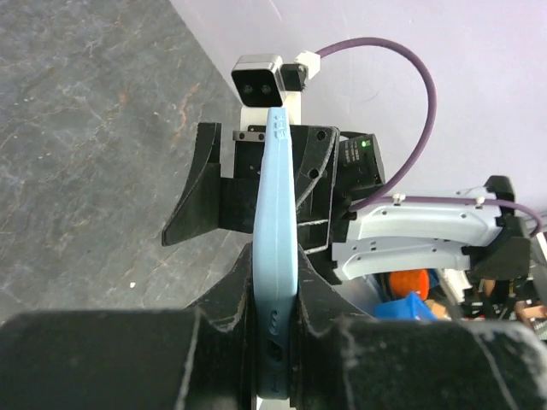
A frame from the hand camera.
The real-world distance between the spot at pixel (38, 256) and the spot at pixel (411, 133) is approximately 68 centimeters.
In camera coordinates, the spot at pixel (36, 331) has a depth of 3 centimeters.
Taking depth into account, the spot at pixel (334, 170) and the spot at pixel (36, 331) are 26 centimeters apart.
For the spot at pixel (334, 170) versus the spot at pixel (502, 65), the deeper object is the spot at pixel (502, 65).
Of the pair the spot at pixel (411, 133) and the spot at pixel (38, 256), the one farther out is the spot at pixel (411, 133).
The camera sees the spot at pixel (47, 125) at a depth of 42 centimeters.
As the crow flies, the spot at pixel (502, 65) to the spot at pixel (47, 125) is 74 centimeters.
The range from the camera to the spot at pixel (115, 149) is 48 centimeters.
